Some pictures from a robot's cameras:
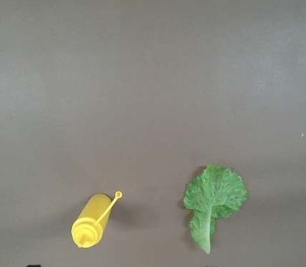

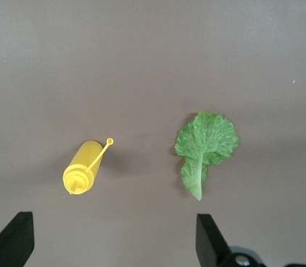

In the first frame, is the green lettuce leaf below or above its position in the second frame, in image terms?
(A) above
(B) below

(B) below

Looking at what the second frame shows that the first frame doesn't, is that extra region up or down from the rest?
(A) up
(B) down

(B) down

